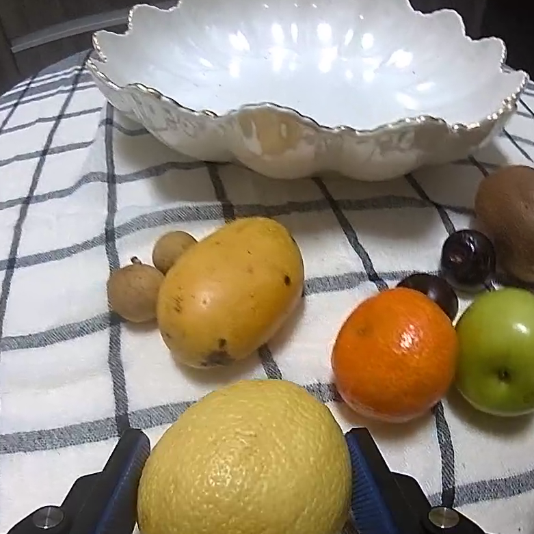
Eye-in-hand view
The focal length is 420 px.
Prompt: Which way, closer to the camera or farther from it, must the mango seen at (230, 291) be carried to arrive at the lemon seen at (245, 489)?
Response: closer

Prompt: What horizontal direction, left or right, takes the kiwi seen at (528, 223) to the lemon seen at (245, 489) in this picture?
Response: left

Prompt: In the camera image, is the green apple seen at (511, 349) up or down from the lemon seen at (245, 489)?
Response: up

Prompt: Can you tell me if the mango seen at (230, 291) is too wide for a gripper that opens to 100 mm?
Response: nope

